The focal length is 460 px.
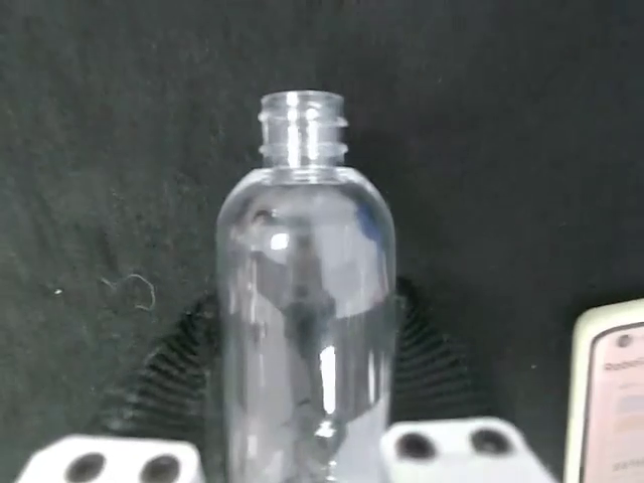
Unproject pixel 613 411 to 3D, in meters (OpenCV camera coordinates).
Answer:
(0.102, 0.060, 0.157)

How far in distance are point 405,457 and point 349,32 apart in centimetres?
10.0

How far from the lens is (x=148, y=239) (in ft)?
0.439

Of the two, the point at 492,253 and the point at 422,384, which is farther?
the point at 492,253

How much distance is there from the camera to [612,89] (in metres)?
0.128

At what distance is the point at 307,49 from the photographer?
12.0 centimetres

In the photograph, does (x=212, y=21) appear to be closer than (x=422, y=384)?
No

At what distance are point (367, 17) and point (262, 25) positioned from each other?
0.027 meters

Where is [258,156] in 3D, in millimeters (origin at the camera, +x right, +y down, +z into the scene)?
(-16, -22, 128)

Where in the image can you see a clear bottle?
(303,201)

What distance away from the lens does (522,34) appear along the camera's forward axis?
122 millimetres

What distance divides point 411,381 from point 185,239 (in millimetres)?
76

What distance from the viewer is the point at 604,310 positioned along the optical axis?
5.78 inches

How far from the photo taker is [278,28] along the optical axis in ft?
0.387

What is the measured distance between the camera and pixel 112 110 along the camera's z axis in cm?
12.2

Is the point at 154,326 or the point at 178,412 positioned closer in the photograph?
the point at 178,412

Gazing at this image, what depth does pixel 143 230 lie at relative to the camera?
0.437 ft
